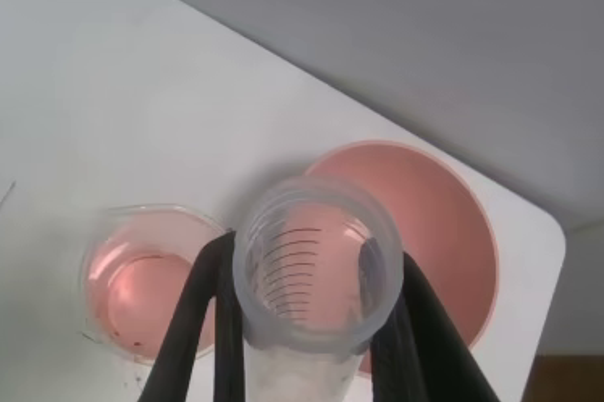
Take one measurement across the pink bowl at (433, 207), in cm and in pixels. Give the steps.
Actual size ~ 13.3 cm
Edges: (353, 144), (495, 294)
Apparent size = sqrt((495 - 353)**2 + (294 - 144)**2) = 207 px
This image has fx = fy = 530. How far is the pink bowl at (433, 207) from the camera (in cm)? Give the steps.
Depth = focal length * actual size / apparent size = 530 * 13.3 / 207 = 34.1 cm
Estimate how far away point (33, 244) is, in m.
0.338
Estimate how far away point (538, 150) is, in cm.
38.4
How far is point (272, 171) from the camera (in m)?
0.388
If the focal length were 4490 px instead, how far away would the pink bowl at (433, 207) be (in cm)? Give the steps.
Depth = focal length * actual size / apparent size = 4490 * 13.3 / 207 = 288.5 cm
